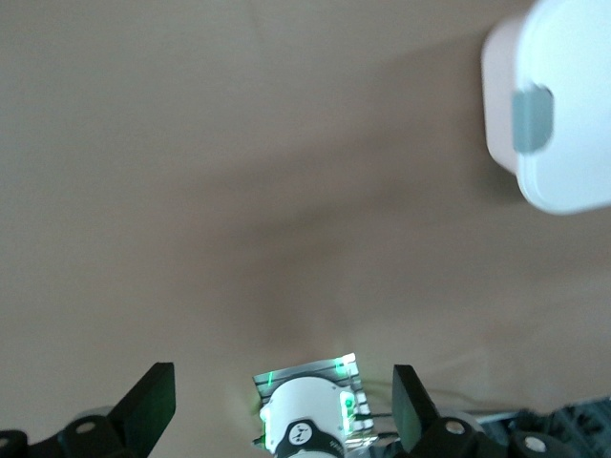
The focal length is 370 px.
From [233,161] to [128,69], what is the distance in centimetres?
15.4

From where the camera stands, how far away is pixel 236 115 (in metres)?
0.443

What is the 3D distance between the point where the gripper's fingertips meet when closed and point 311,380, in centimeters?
50.4

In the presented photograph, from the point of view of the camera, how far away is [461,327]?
2.034 ft

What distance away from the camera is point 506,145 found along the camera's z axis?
0.392 metres

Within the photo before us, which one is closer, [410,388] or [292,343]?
[410,388]

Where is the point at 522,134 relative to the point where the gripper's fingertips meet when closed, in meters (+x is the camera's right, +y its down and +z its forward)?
(0.206, -0.153, 0.171)

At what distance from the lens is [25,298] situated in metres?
0.550

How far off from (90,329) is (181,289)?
170 mm

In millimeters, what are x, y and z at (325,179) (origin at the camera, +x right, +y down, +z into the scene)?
(22, -70, 487)

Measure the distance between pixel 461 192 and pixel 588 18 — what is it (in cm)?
23.8

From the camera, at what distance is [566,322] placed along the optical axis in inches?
24.61

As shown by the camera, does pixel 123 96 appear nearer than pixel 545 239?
Yes

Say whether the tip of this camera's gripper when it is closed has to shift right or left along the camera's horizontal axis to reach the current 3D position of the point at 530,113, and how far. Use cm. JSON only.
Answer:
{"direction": "right", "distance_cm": 20.6}

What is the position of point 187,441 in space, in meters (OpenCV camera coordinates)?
(-0.239, 0.413, 0.727)

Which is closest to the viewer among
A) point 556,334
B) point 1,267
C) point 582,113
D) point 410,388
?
point 410,388

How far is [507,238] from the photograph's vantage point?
54.3 cm

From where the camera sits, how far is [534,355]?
65.8cm

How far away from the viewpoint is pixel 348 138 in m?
0.461

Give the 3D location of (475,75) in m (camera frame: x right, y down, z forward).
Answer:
(0.196, -0.184, 0.429)

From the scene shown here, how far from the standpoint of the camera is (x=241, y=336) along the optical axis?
614 mm

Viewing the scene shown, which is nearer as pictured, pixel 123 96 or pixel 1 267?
pixel 123 96

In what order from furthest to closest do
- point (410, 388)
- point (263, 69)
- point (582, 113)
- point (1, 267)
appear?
1. point (1, 267)
2. point (263, 69)
3. point (582, 113)
4. point (410, 388)

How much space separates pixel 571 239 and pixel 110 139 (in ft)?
2.158

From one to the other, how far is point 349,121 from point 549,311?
0.471 m

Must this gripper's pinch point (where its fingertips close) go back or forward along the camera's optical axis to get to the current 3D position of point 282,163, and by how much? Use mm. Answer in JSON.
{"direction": "forward", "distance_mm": 309}

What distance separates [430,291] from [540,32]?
381mm
